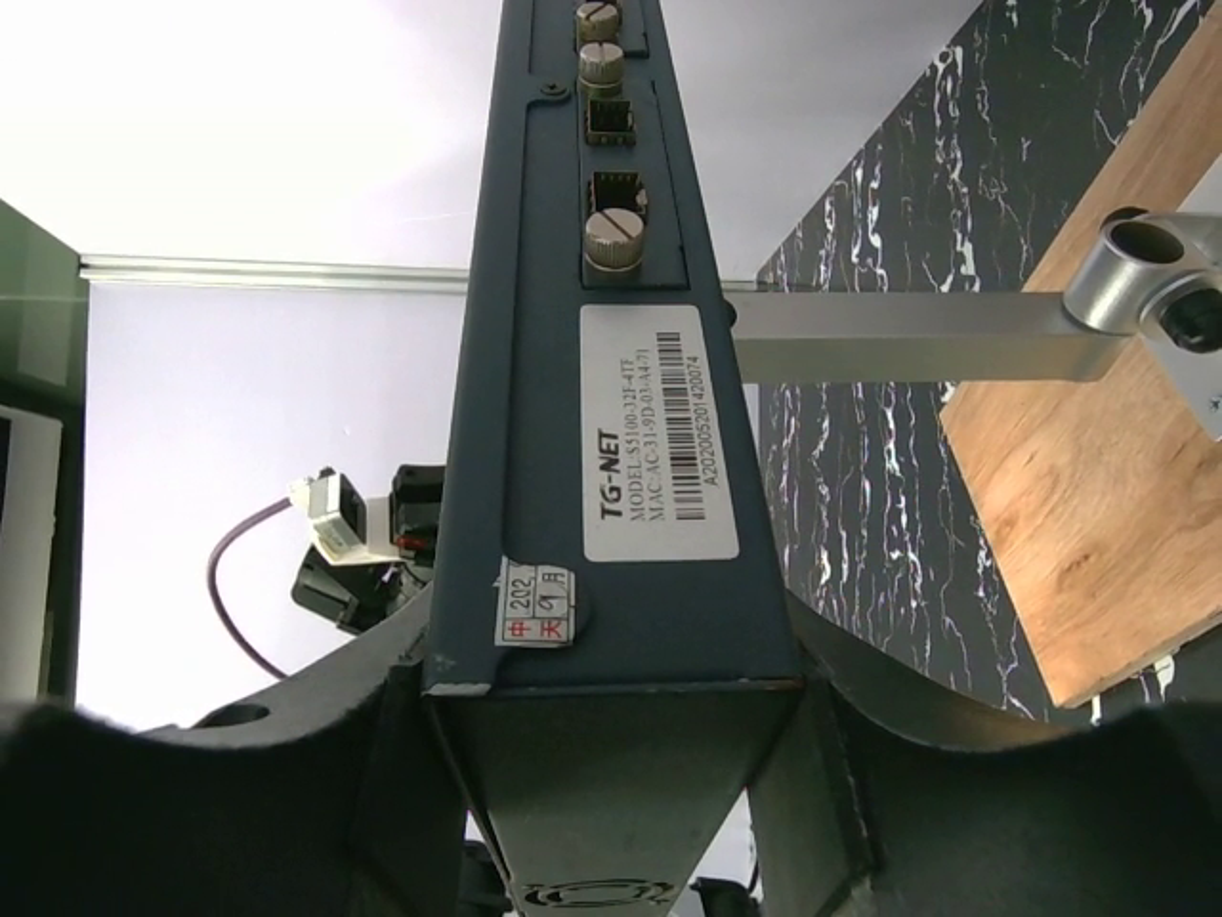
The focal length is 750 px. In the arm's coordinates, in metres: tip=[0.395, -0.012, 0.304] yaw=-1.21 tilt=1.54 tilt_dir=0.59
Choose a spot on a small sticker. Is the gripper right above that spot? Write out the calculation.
Small sticker: at (537, 598)
Going straight down, the gripper lands: right of the image
Gap right in the image ≈ 0.053 m (as if seen from straight overhead; perspective puts the point's pixel left of the landing spot)
Gap up in the image ≈ -0.023 m
Image right, in the arm's axes = (cos(yaw), sin(yaw)) = (cos(-1.21), sin(-1.21)) = (0.353, -0.936)
Image up, in the arm's axes = (-sin(yaw), cos(yaw)) = (0.936, 0.353)
Move = gap right × image right + gap up × image up = 0.053 × (0.353, -0.936) + (-0.023) × (0.936, 0.353) = (-0.003, -0.058) m
New position = tip + move = (0.395, -0.012) + (-0.003, -0.058) = (0.392, -0.070) m
Distance to move = √((-0.003)² + (-0.058)²) = 0.058 m
Lined up (within 0.02 m)? 0.058 ≥ 0.02, so no
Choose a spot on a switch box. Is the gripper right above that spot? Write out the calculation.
Switch box: at (556, 230)
Going straight down, the gripper lands: right of the image
Gap right in the image ≈ 0.039 m (as if seen from straight overhead; perspective puts the point's pixel left of the landing spot)
Gap up in the image ≈ 0.049 m
Image right, in the arm's axes = (cos(yaw), sin(yaw)) = (cos(-1.21), sin(-1.21)) = (0.353, -0.936)
Image up, in the arm's axes = (-sin(yaw), cos(yaw)) = (0.936, 0.353)
Move = gap right × image right + gap up × image up = 0.039 × (0.353, -0.936) + 0.049 × (0.936, 0.353) = (0.060, -0.019) m
New position = tip + move = (0.395, -0.012) + (0.060, -0.019) = (0.455, -0.031) m
Distance to move = √(0.060² + (-0.019)²) = 0.063 m
Lined up (within 0.02 m)? 0.063 ≥ 0.02, so no
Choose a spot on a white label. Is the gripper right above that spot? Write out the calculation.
White label: at (659, 432)
Going straight down, the gripper lands: right of the image
Gap right in the image ≈ 0.049 m (as if seen from straight overhead; perspective puts the point's pixel left of the landing spot)
Gap up in the image ≈ 0.003 m
Image right, in the arm's axes = (cos(yaw), sin(yaw)) = (cos(-1.21), sin(-1.21)) = (0.353, -0.936)
Image up, in the arm's axes = (-sin(yaw), cos(yaw)) = (0.936, 0.353)
Move = gap right × image right + gap up × image up = 0.049 × (0.353, -0.936) + 0.003 × (0.936, 0.353) = (0.020, -0.045) m
New position = tip + move = (0.395, -0.012) + (0.020, -0.045) = (0.415, -0.057) m
Distance to move = √(0.020² + (-0.045)²) = 0.049 m
Lined up (within 0.02 m)? 0.049 ≥ 0.02, so no
